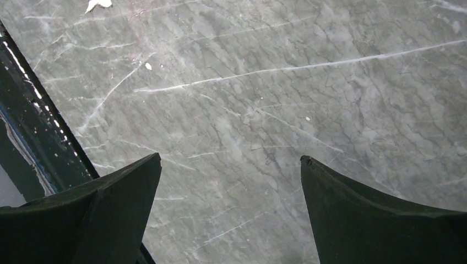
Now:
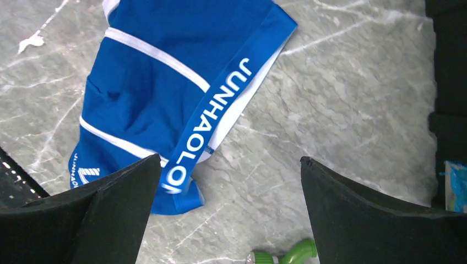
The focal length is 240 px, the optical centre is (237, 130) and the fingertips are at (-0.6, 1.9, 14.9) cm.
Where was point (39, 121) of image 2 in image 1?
[93, 86]
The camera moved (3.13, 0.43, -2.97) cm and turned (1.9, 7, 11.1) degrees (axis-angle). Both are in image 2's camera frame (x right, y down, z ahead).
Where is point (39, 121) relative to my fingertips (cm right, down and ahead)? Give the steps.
Same point in image 1: (93, 86)
Lens distortion: small
Corrected for the turn = (93, 86) rotated by (-1.9, -7, -11.1) degrees = (45, 124)
Shift in x = 45 - 39 = 6 px, too small to triangulate
Estimated depth ~ 27.8 cm
Right of the camera ~ -23.4 cm
Down from the camera ~ -1.1 cm
Offset = (right, down, depth) - fingertips = (-23.4, -1.1, 27.8) - (-0.6, 1.9, 14.9) = (-22.8, -3.0, 12.9) cm
Between the fingers? no
